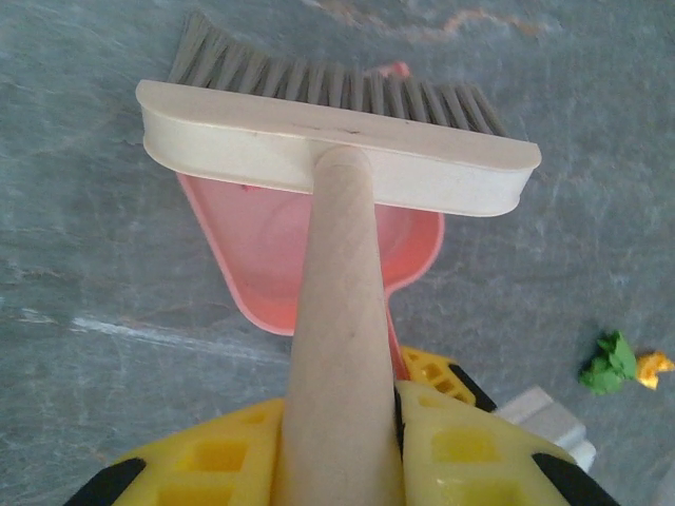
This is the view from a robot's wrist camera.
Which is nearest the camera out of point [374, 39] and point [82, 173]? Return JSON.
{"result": "point [82, 173]"}
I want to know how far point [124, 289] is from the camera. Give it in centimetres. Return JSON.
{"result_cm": 22.7}
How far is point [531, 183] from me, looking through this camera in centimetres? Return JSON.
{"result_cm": 32.1}
